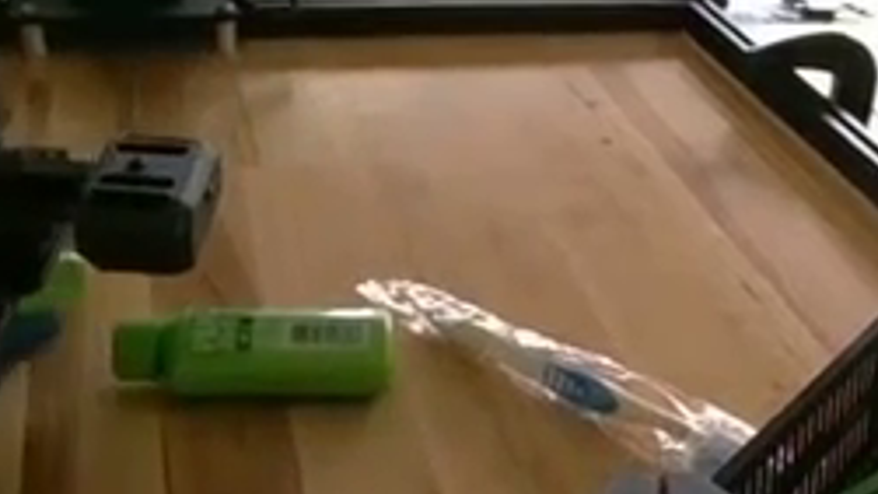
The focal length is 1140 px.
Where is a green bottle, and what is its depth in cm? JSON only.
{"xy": [211, 352], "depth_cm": 39.6}
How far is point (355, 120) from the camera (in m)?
0.61
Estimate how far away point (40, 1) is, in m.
0.64
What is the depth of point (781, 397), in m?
0.45
